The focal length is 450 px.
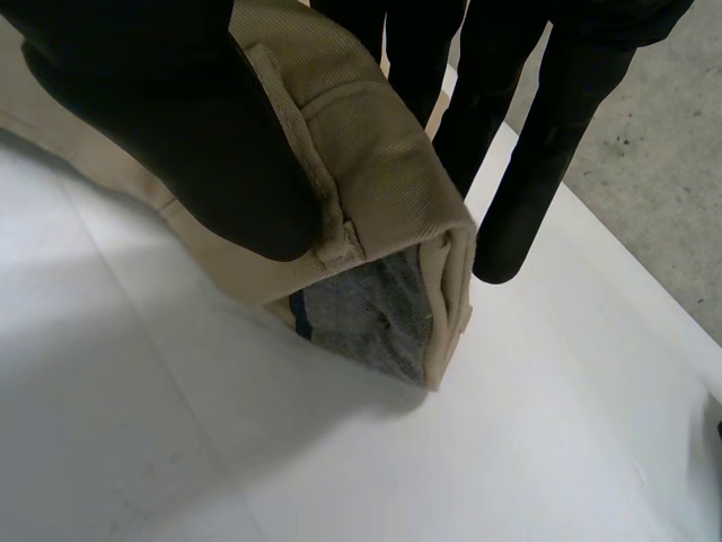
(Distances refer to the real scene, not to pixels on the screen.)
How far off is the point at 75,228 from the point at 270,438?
0.082 metres

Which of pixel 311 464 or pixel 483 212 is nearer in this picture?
pixel 311 464

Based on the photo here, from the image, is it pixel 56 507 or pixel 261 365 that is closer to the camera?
pixel 56 507

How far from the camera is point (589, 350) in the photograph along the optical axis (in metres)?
0.270

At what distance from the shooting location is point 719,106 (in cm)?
44.4

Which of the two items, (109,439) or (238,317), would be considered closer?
(109,439)

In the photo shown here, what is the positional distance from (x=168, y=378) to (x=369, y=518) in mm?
67

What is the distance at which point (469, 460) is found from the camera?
0.521 feet

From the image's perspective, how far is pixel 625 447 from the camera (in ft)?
0.736

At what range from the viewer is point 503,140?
0.493 metres

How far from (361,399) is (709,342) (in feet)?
1.594

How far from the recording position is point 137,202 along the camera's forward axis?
0.479 ft

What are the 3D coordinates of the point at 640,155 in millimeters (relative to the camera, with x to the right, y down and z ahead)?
(316, -125, 491)

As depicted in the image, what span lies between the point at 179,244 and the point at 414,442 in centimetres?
10.2

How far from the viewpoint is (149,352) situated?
11.7 cm

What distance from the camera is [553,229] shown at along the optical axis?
38.3cm

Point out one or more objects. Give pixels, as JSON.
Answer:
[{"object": "waistband", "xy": [384, 180]}]

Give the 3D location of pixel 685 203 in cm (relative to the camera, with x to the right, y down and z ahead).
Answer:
(35.5, -6.9, 47.5)
